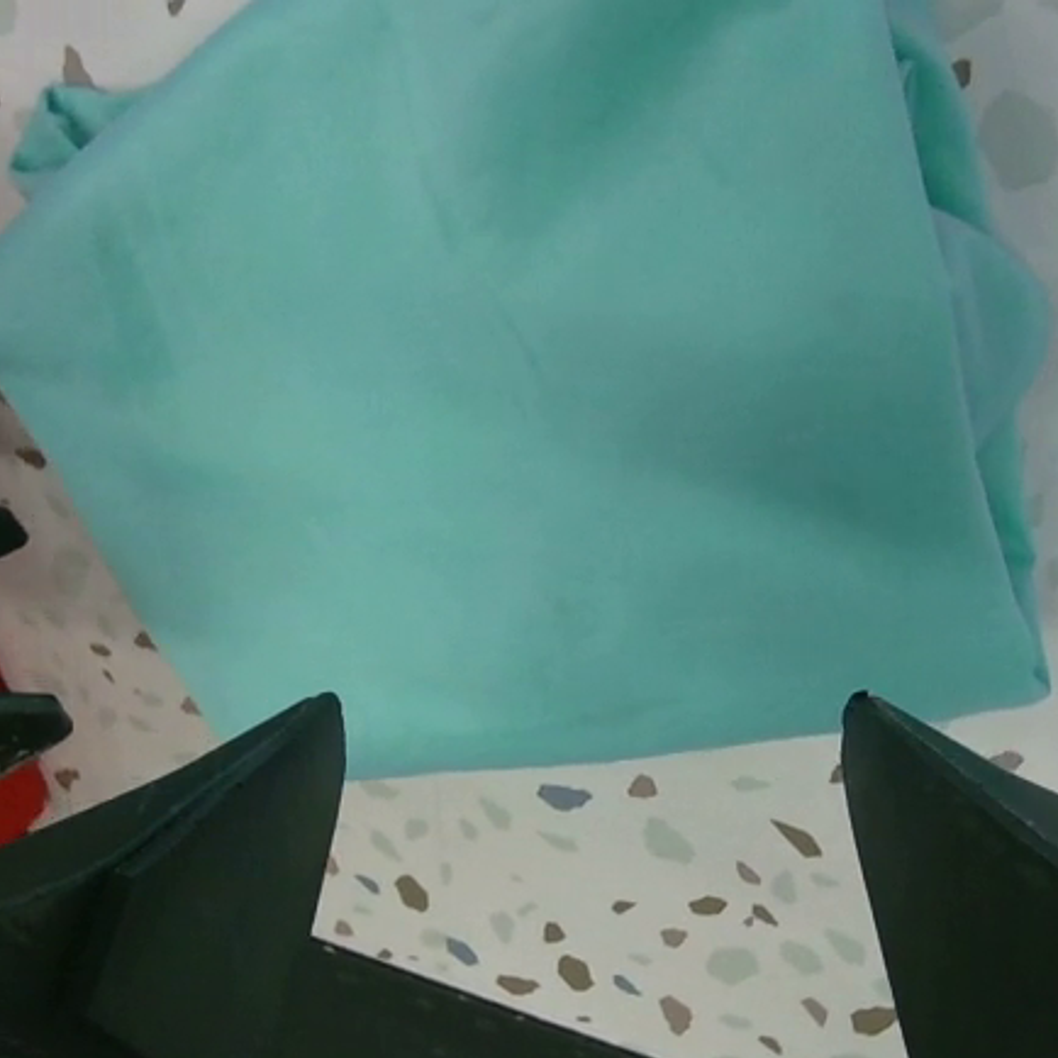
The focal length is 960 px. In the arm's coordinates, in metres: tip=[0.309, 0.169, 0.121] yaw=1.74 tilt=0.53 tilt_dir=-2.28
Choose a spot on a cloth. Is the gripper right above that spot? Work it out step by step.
Cloth: at (522, 376)
Where the gripper would land: (702, 549)
Gap right in the picture ≈ -0.041 m
Gap up in the picture ≈ 0.033 m
Picture right, in the arm's axes = (cos(yaw), sin(yaw)) = (cos(1.74), sin(1.74)) = (-0.168, 0.986)
Picture up, in the arm's axes = (-sin(yaw), cos(yaw)) = (-0.986, -0.168)
Move = gap right * picture right + gap up * picture up = -0.041 * (-0.168, 0.986) + 0.033 * (-0.986, -0.168) = (-0.026, -0.046) m
Target = tip + move = (0.309, 0.169) + (-0.026, -0.046) = (0.283, 0.123) m
Length of the move = sqrt((-0.026)^2 + (-0.046)^2) = 0.053 m
Lined up (within 0.02 m)? 0.053 >= 0.02, so no
